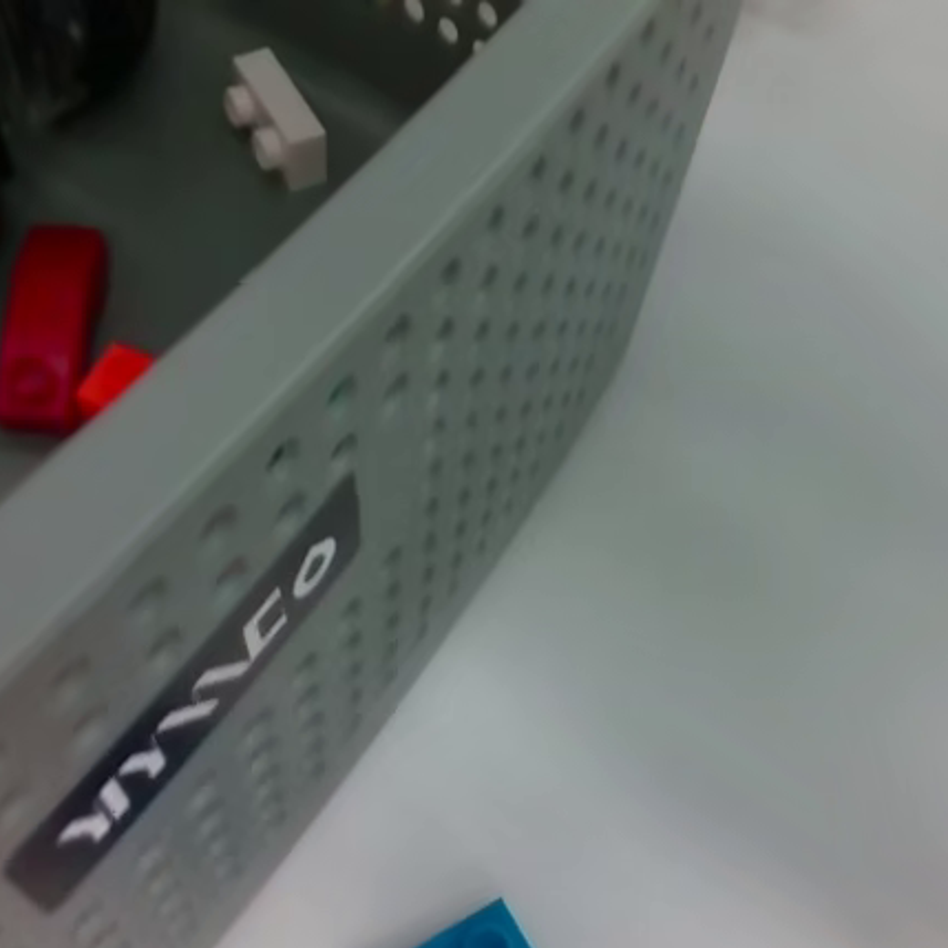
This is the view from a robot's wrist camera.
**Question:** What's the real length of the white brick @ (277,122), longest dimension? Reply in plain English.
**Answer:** The actual length of the white brick @ (277,122) is close to 1.4in.

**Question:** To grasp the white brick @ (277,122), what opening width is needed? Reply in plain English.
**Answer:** The real width of the white brick @ (277,122) is roughly 0.6in.

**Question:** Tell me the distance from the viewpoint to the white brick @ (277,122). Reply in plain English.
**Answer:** The distance between the lens and the white brick @ (277,122) is 12.4in.

